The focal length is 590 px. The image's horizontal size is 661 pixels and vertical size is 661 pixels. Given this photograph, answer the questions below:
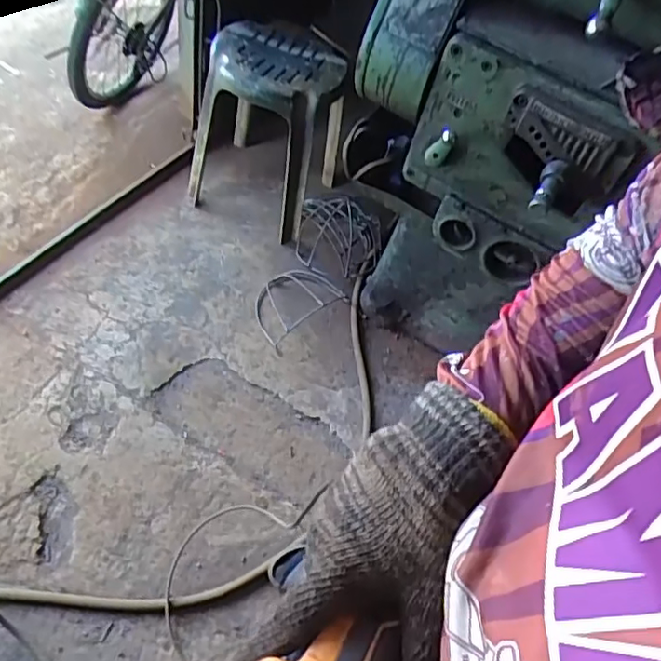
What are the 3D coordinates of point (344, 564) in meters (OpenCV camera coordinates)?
(0.008, 0.125, 0.315)

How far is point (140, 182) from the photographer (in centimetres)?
168.5

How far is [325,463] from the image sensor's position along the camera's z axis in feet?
4.245

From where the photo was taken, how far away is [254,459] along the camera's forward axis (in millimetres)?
1295

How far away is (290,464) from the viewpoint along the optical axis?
1.294m

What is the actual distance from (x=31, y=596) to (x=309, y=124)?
3.671 ft

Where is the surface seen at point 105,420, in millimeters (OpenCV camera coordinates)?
(-491, 196, 1288)

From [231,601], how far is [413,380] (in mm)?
666

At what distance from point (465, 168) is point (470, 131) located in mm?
64

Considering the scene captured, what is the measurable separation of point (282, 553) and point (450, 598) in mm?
961

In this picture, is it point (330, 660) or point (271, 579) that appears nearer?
point (330, 660)

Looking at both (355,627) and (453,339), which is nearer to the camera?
(355,627)

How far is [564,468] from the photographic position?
0.282 meters

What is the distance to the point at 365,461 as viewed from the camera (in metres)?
0.358

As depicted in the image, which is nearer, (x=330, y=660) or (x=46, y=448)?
(x=330, y=660)

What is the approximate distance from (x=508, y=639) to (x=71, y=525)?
111.3 cm

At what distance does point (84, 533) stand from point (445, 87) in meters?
1.067

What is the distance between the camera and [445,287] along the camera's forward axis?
143.4 cm

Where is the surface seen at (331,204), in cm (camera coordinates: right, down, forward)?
(0.4, -33.7, 157.4)

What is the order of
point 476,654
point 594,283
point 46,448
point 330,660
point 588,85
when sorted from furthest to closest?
1. point 46,448
2. point 588,85
3. point 594,283
4. point 330,660
5. point 476,654

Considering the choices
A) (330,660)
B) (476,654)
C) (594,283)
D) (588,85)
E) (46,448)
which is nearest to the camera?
(476,654)

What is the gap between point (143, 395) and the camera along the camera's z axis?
4.366ft

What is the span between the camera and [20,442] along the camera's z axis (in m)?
1.228
